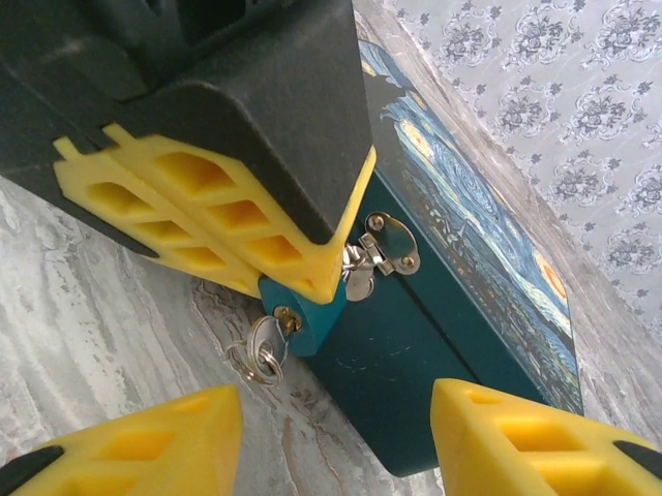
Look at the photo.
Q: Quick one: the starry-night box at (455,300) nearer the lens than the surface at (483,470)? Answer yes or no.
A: No
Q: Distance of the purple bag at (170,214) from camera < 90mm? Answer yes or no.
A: Purple bag not found
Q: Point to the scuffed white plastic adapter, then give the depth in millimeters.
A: No scuffed white plastic adapter visible
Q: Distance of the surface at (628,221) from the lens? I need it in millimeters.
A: 507
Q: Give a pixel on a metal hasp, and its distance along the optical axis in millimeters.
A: (387,246), 132mm
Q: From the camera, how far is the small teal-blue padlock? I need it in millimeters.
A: 102
